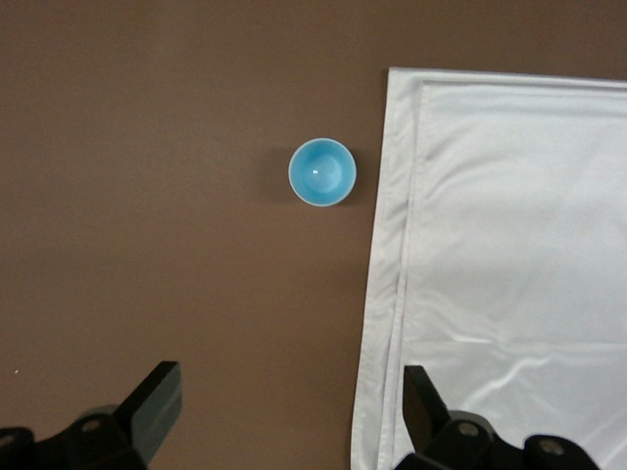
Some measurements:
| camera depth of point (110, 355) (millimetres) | 558 |
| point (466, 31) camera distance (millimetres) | 483 |
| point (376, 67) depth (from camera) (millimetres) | 492 |
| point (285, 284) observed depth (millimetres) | 538 |
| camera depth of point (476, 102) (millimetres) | 493 |
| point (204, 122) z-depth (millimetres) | 507 |
